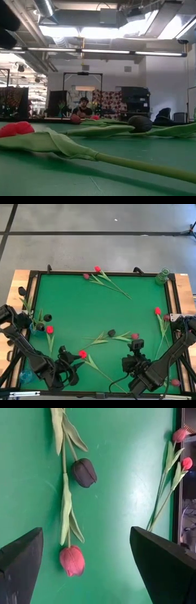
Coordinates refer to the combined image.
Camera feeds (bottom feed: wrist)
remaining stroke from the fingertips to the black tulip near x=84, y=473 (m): 0.18
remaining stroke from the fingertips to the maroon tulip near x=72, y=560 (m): 0.13
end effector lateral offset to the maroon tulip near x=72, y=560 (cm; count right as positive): -1
